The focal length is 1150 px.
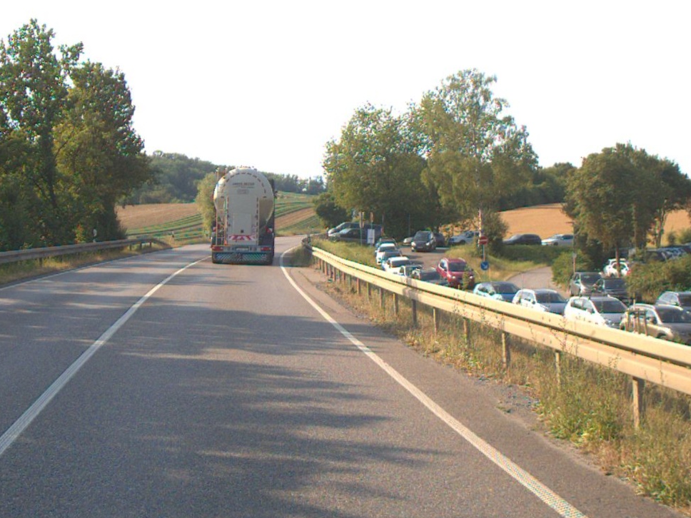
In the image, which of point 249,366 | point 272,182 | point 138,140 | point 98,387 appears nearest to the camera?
point 98,387

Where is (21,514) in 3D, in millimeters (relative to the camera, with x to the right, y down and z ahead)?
(-1795, 1353, 6286)

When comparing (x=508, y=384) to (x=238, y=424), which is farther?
(x=508, y=384)

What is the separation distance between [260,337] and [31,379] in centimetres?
602

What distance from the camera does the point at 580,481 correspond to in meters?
7.65

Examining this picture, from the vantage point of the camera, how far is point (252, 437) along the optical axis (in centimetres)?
891

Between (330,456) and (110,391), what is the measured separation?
12.0 feet

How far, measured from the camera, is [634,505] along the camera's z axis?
7.01m

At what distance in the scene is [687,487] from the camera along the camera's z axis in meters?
6.93

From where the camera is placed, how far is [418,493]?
711 cm

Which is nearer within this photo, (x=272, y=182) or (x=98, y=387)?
(x=98, y=387)

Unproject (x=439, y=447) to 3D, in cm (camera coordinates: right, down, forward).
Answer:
(69, 133, 871)

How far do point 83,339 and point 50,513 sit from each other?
10.3 meters

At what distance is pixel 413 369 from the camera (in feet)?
45.0

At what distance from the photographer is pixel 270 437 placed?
8920mm

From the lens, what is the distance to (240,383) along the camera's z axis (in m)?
12.0

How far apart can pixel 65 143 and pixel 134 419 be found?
56.7 metres

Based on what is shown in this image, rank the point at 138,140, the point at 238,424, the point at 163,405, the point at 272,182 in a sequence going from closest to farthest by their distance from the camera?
the point at 238,424 < the point at 163,405 < the point at 272,182 < the point at 138,140

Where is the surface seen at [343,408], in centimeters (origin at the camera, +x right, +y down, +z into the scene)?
(-2, 128, 1047)

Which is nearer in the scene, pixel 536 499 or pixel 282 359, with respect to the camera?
pixel 536 499

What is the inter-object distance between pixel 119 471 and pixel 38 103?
4896cm

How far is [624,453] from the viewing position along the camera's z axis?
8291 mm

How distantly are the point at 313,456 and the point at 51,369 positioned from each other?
5498 mm
